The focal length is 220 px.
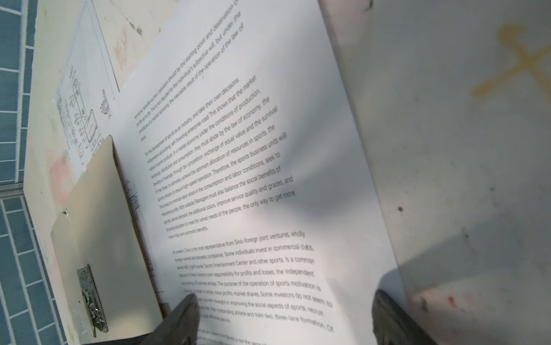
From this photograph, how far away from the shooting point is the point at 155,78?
0.174 meters

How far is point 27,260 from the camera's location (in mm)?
688

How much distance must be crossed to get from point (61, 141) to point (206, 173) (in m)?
0.359

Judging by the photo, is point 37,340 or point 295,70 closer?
point 295,70

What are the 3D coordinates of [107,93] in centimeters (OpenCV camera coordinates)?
(-17.0, -7.5, 23.0)

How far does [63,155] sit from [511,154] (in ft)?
1.666

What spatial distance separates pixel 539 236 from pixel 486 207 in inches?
0.55

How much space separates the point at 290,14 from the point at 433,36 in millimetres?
59

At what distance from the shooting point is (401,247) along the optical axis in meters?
0.085

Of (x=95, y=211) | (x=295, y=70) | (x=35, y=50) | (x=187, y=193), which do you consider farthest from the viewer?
(x=35, y=50)

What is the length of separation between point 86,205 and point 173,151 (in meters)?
0.243

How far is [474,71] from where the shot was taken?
67mm

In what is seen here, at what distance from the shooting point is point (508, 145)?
64 mm

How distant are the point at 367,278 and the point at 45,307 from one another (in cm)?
98.9

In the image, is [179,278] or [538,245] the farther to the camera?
[179,278]

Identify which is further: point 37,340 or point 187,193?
point 37,340

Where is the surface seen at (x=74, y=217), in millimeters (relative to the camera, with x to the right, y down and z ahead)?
(-327, 69, 365)

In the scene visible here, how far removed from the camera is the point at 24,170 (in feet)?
2.246

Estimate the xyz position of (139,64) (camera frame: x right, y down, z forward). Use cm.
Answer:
(-11.0, -8.2, 18.5)

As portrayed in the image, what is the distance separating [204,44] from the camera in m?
0.136

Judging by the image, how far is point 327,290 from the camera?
0.107 m

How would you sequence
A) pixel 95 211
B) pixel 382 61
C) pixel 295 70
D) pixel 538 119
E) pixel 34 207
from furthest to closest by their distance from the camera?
pixel 34 207 → pixel 95 211 → pixel 295 70 → pixel 382 61 → pixel 538 119

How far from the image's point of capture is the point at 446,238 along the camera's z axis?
76mm
